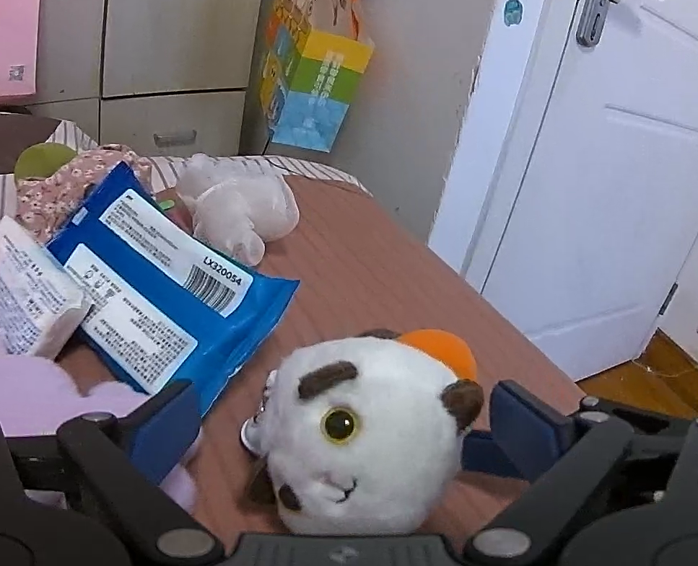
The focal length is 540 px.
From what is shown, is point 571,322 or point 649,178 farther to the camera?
point 571,322

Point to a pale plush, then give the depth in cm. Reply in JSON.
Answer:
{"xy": [237, 210], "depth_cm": 29.6}

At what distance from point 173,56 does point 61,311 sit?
95.0cm

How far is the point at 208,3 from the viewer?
963mm

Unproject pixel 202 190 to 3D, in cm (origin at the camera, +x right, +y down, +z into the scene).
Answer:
(-8.5, -5.4, 30.3)

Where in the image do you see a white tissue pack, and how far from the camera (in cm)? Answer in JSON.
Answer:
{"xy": [28, 286], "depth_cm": 20.4}

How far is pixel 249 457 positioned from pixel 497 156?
2.019ft

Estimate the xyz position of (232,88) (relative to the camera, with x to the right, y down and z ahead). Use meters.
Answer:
(-0.258, -0.431, 1.119)

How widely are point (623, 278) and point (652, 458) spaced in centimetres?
115.6

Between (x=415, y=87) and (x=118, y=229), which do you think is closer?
(x=118, y=229)

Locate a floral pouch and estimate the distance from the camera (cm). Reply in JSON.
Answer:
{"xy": [60, 189], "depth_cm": 25.1}

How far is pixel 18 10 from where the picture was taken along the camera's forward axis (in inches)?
25.80

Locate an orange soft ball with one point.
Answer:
(439, 351)

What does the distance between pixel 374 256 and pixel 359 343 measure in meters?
0.20

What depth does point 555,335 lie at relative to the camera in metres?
1.08

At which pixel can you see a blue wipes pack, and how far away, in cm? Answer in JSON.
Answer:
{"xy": [172, 279], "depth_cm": 22.6}

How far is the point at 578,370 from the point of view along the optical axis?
1235 millimetres

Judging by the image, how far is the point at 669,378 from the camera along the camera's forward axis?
4.324 ft

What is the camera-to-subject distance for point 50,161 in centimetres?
30.6

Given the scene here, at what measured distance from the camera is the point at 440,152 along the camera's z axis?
2.286 ft

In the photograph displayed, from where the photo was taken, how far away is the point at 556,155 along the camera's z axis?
76.2cm

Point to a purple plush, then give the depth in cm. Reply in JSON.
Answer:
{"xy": [10, 394], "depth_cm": 15.5}

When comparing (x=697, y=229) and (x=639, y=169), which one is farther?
(x=697, y=229)
